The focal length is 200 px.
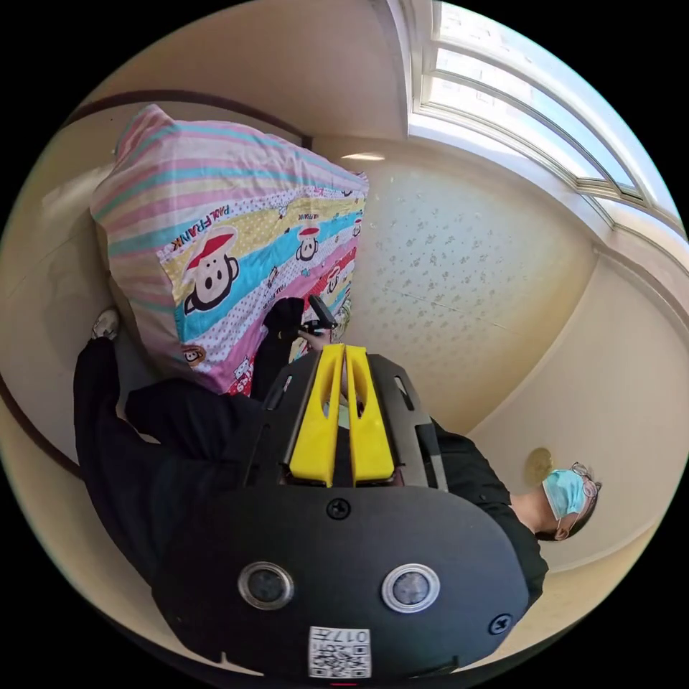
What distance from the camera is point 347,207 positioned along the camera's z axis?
0.970 meters

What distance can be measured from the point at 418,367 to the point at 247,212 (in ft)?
6.902

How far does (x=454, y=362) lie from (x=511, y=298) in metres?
0.881

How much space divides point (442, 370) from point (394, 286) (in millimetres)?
1096

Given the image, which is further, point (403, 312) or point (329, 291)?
point (403, 312)

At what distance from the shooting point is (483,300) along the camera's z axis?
151.9 cm

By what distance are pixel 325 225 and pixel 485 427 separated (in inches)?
118.21

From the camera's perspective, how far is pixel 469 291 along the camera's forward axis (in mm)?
1506

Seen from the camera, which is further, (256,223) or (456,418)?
(456,418)

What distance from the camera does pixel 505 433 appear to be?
1950mm

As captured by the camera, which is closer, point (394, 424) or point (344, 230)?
point (394, 424)

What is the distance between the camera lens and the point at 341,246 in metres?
1.166

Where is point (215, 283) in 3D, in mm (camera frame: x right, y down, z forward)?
(-267, -139, 347)

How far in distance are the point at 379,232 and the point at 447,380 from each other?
67.57 inches

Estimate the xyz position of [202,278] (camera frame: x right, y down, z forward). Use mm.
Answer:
(-273, -138, 310)

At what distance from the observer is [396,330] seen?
1.921 metres

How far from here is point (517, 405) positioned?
6.387ft

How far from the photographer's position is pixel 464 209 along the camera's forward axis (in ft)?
3.669

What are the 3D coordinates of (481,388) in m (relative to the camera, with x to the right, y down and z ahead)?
(1.631, 0.450, 2.135)

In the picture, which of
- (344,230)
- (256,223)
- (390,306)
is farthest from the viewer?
(390,306)

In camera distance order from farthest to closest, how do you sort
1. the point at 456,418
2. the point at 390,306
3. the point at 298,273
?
1. the point at 456,418
2. the point at 390,306
3. the point at 298,273

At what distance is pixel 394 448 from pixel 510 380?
2.738 meters

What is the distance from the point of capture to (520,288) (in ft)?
4.404
